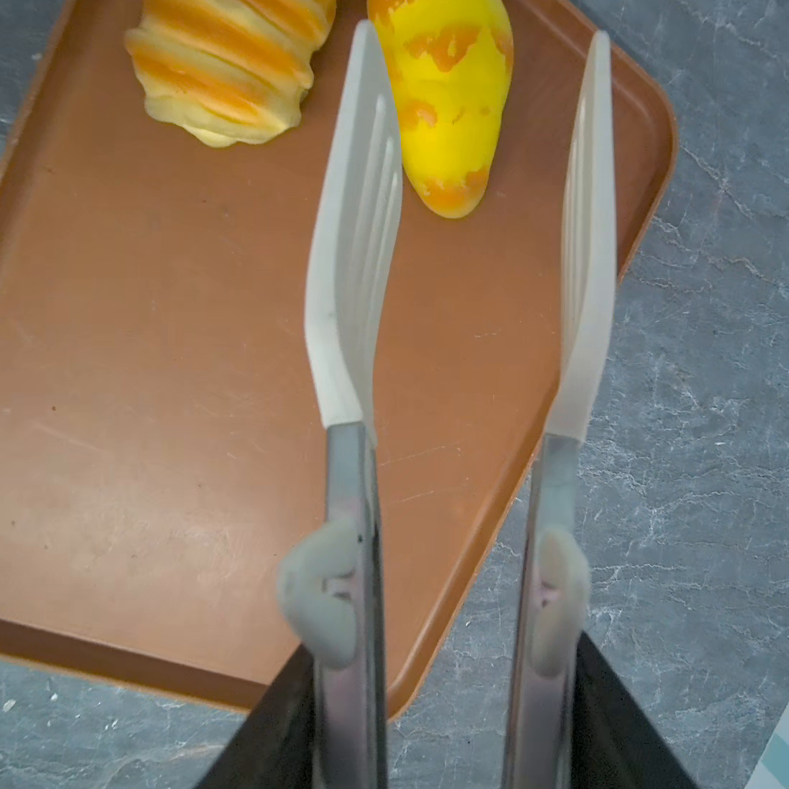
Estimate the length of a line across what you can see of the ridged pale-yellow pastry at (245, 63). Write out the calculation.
Actual size ≈ 6.5 cm
Opposite edges: (134, 63), (309, 63)
Size in pixels = 309 - 134 = 175 px
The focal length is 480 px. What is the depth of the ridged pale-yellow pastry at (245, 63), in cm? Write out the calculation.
Depth = focal length · actual size / size in pixels = 480 · 6.5 / 175 = 17.8 cm
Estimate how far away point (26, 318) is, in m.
0.209
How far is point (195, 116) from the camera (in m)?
0.187
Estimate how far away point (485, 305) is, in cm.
26.5
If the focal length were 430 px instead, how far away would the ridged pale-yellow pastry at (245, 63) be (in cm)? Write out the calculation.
Depth = focal length · actual size / size in pixels = 430 · 6.5 / 175 = 16.0 cm
